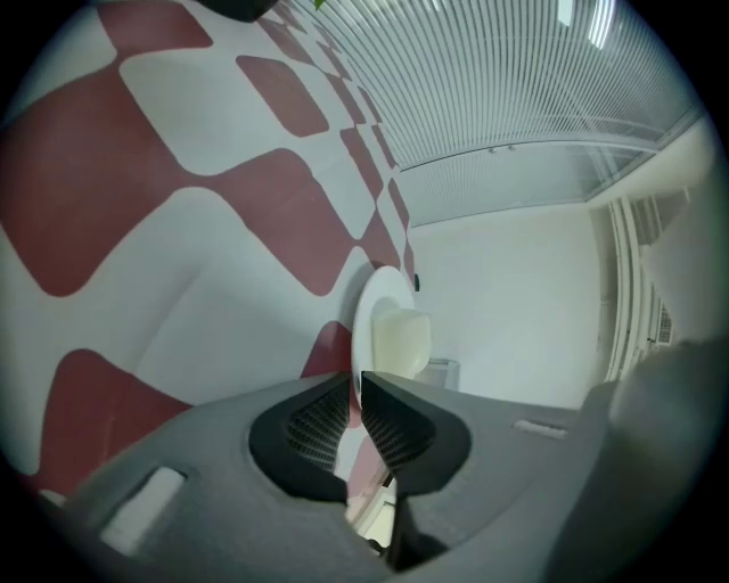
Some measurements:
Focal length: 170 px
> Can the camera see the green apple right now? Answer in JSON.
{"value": false}
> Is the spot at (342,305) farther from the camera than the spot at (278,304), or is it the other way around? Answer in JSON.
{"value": "spot at (342,305)"}
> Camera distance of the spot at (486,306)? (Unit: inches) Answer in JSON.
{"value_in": 67.8}
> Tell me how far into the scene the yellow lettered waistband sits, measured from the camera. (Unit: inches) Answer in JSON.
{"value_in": null}
